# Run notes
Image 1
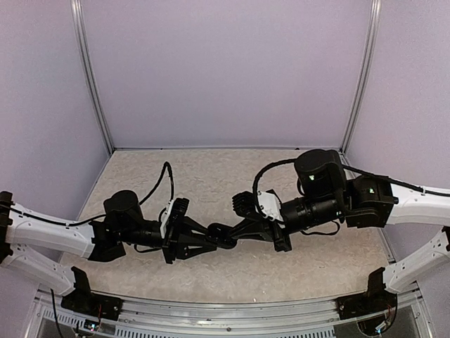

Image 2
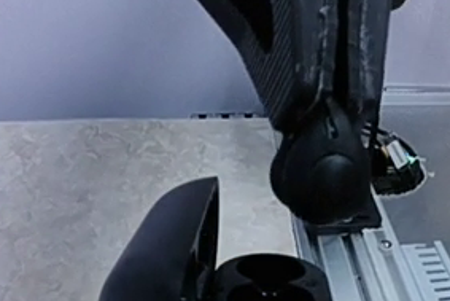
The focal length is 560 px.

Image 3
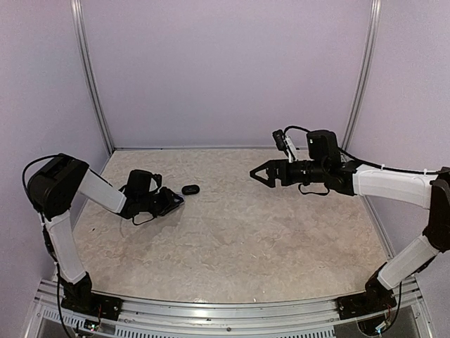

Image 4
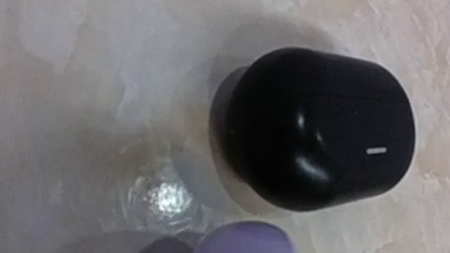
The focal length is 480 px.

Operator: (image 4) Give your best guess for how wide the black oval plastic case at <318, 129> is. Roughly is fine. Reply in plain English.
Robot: It's about 4 cm across.
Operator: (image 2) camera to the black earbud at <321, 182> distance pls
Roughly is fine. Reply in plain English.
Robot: Depth: 9 cm.
